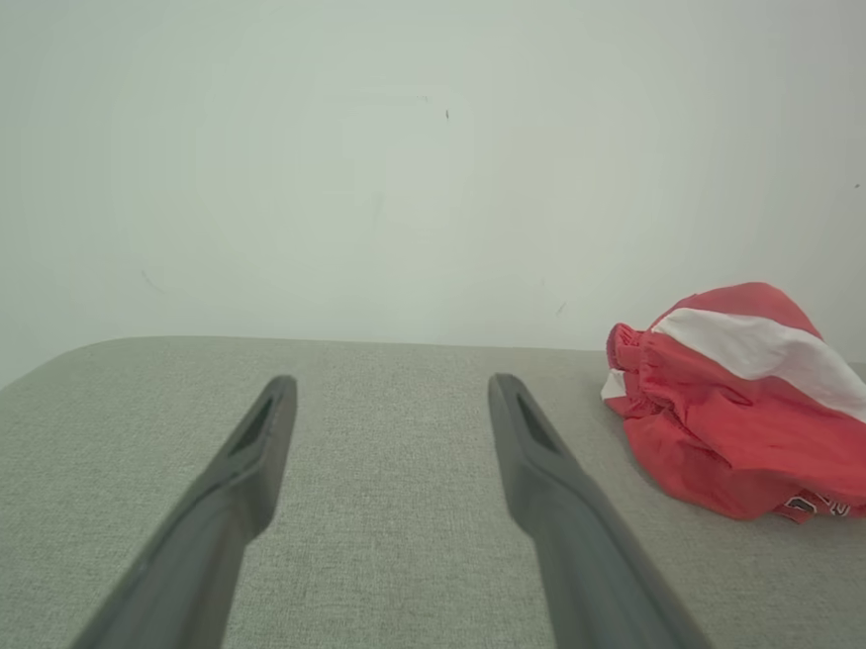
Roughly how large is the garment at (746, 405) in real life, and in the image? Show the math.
Actual size ≈ 15.0 cm
Edges: (702, 292), (791, 518)
Apparent size = √((791 − 702)² + (518 − 292)²) = 243 px
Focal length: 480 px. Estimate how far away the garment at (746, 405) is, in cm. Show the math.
Distance from the camera = focal length × actual size / apparent size = 480 × 15.0 / 243 = 29.6 cm
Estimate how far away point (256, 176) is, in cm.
61.1
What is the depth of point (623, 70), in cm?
56.3
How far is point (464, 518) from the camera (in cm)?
27.9
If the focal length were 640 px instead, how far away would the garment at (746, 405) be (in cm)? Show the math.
Distance from the camera = focal length × actual size / apparent size = 640 × 15.0 / 243 = 39.5 cm
